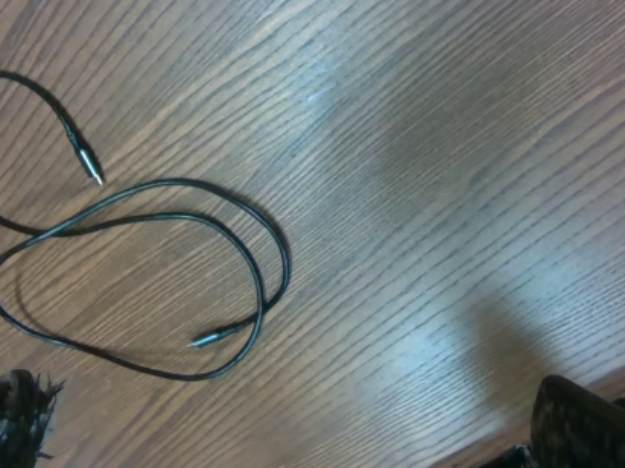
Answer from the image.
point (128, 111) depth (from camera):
338 mm.
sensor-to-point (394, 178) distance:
332 mm.
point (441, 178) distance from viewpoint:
329 mm.
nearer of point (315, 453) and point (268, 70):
Point (268, 70).
